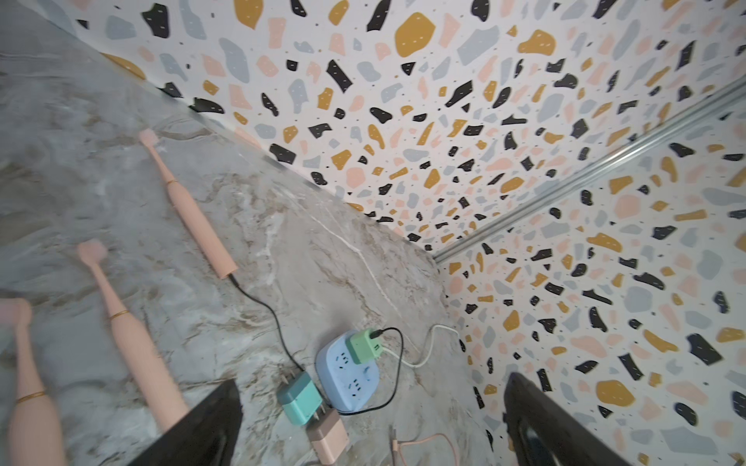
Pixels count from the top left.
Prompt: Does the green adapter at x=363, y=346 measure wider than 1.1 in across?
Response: yes

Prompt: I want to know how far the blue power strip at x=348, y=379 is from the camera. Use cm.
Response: Depth: 39.3 cm.

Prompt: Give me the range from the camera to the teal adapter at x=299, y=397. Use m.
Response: The teal adapter at x=299, y=397 sits about 0.330 m away.

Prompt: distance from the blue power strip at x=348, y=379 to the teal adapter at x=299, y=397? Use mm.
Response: Straight line: 86 mm.

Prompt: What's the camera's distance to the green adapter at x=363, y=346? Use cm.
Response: It's roughly 40.0 cm from the lens.

